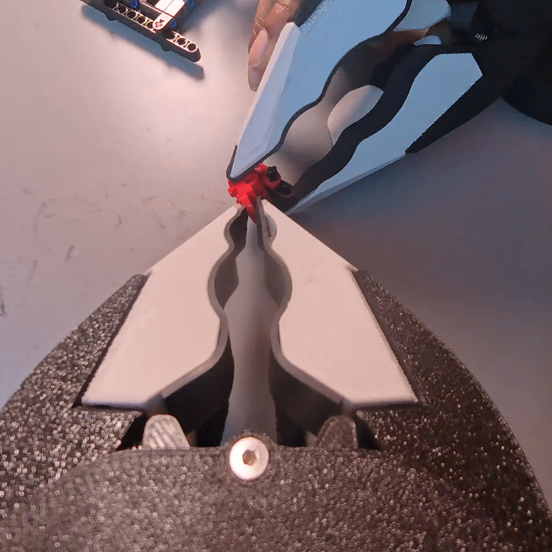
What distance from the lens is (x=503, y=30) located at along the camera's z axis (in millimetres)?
124

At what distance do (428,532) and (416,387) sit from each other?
0.026 metres

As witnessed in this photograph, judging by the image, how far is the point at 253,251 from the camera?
16.8 cm

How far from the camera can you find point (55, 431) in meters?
0.060

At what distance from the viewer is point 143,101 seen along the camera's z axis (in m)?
0.189

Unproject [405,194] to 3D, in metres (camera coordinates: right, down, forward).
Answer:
(0.068, -0.045, 0.178)

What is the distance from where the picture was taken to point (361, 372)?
0.073 m

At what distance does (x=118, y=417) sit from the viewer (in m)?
0.063

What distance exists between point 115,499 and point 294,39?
13.6cm

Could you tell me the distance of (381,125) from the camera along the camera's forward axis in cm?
14.2

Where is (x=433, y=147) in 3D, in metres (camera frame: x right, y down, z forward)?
(0.087, -0.072, 0.185)

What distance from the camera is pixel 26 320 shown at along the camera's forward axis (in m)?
0.156

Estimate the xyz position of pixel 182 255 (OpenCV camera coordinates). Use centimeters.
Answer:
(-2.9, -0.7, 10.2)

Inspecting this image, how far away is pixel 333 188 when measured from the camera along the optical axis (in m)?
0.155
